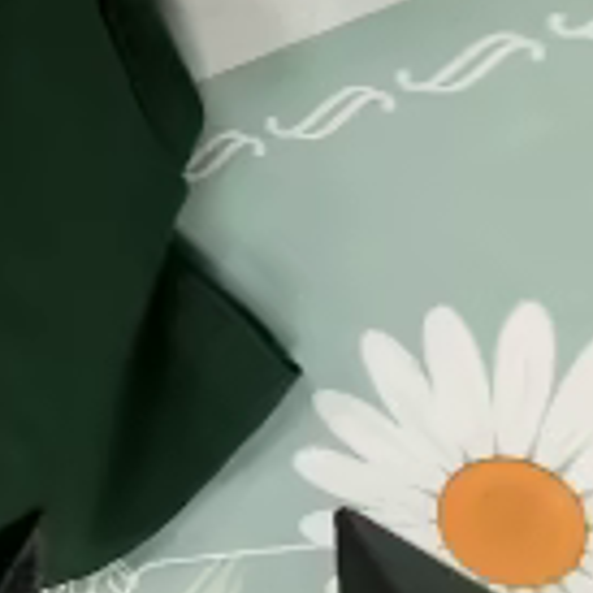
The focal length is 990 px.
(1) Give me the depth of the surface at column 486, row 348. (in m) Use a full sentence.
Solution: In this image, the depth of the surface at column 486, row 348 is roughly 0.258 m.
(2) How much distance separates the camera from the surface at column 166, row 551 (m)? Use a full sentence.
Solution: The depth of the surface at column 166, row 551 is 0.313 m.
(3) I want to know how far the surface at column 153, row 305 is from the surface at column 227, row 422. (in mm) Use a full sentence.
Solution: The direct distance between the surface at column 153, row 305 and the surface at column 227, row 422 works out to 40 mm.
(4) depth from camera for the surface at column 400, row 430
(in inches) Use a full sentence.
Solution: Seen from the camera, the surface at column 400, row 430 lies at a depth of 10.8 in.
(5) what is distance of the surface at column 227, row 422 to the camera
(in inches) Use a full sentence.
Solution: From the lens, the surface at column 227, row 422 is about 11.2 in away.
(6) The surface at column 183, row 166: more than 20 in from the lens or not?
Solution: No
